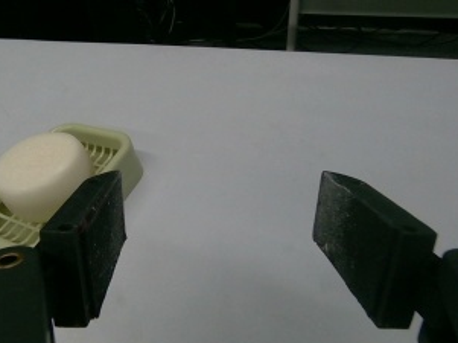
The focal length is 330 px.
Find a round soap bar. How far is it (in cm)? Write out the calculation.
Location: (41, 169)
Opposite edges: (6, 206), (75, 137)
Apparent size = sqrt((75 - 6)**2 + (206 - 137)**2) = 98 px
Physical size ~ 6.4 cm
Distance = focal length * physical size / apparent size = 330 * 6.4 / 98 = 21.6 cm
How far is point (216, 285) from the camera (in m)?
0.201
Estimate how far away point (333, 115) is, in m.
0.294
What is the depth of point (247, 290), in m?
0.196
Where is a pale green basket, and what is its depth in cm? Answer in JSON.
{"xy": [14, 230], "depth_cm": 23.1}
